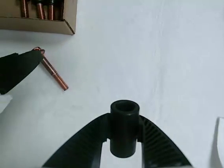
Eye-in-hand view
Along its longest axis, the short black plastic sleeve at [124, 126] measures 4.2 cm.
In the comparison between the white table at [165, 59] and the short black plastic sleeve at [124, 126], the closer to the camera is the short black plastic sleeve.
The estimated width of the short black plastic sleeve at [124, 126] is 2.0 cm.
